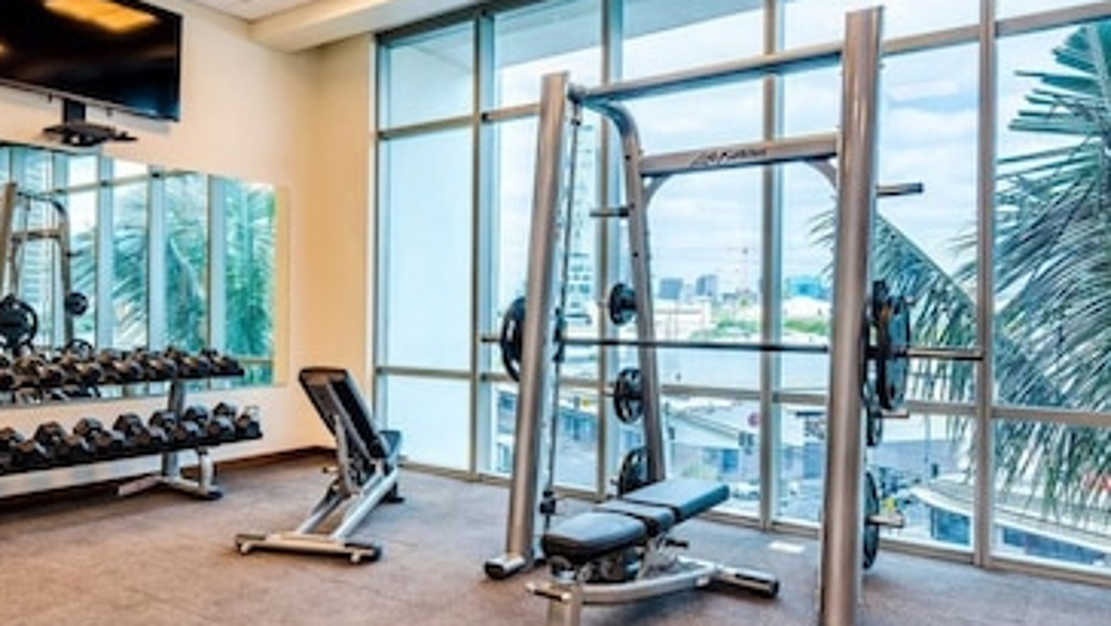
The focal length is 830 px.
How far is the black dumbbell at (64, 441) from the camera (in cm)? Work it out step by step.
Endpoints: (35, 442), (86, 442)
Real size ≈ 29.5 cm
Size in the image = 86 − 35 = 51 px
Depth = focal length × real size ÷ size in the image = 830 × 29.5 ÷ 51 = 480.1 cm
